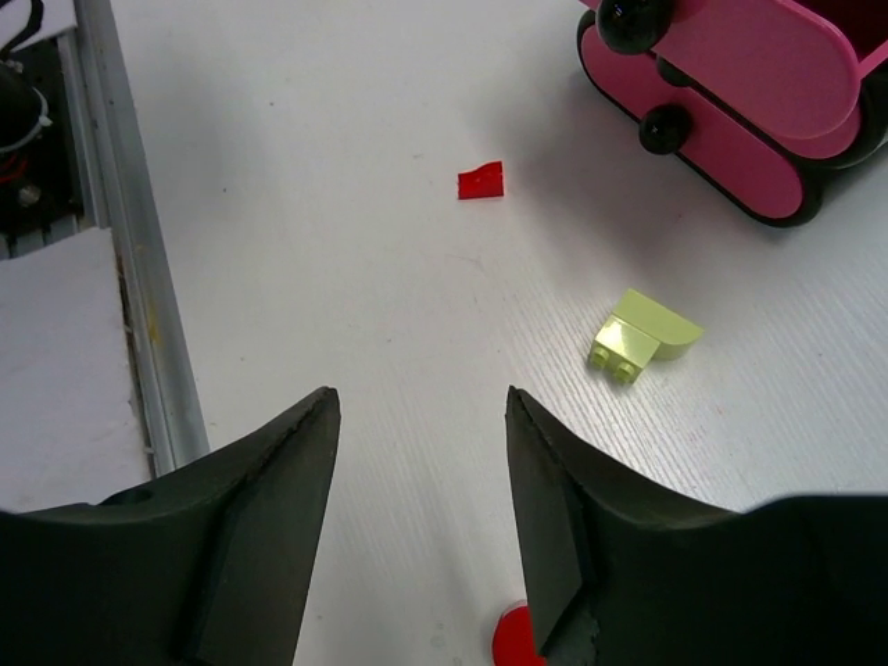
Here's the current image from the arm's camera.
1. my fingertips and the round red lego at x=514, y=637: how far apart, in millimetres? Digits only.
173
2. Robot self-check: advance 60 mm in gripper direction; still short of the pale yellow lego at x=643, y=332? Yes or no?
yes
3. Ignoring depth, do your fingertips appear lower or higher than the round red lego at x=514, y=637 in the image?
higher
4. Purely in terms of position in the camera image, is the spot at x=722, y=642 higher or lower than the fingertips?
lower
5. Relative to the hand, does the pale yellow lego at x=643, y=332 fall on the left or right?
right
